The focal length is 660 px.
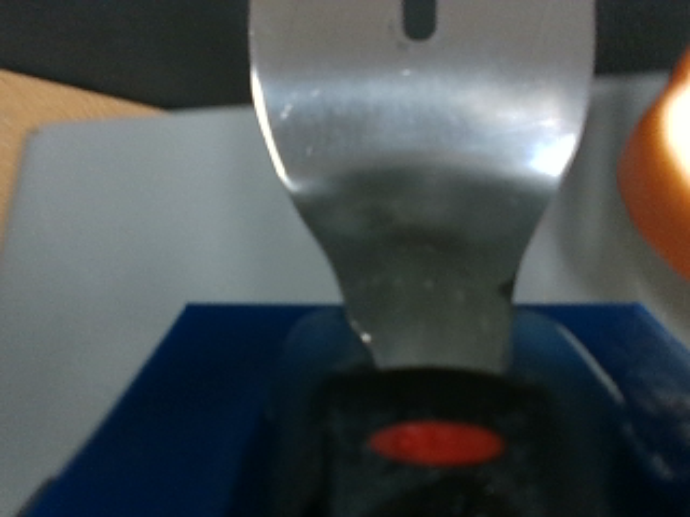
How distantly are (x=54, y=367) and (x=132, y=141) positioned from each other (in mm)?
77

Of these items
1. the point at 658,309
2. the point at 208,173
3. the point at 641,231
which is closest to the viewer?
the point at 641,231

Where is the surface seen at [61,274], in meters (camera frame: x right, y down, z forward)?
(-0.083, 0.005, 0.188)

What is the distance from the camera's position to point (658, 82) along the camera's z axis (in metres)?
0.207

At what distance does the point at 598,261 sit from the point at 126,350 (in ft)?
0.418

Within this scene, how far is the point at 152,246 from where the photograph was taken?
0.190 meters

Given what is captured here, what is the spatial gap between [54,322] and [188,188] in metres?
0.053

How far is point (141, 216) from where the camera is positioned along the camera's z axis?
0.644 feet

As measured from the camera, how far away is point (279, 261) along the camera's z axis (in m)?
0.185

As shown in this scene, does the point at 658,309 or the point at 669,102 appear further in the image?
the point at 658,309

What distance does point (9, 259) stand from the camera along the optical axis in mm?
195

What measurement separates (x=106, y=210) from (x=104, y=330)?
41mm

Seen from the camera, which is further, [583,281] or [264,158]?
[264,158]

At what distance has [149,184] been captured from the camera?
0.203 m

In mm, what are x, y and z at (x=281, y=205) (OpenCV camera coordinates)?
(-22, -15, 194)

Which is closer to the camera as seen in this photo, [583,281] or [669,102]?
[669,102]

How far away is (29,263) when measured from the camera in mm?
192

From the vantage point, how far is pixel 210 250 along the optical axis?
0.619 ft

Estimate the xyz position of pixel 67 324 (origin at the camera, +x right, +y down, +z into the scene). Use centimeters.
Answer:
(-7.8, 1.8, 17.9)

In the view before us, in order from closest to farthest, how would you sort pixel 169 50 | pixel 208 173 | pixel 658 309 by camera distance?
pixel 658 309 < pixel 208 173 < pixel 169 50

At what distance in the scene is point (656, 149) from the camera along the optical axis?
0.134 meters

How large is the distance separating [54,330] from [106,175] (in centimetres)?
5.3

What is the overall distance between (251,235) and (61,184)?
6.5 centimetres
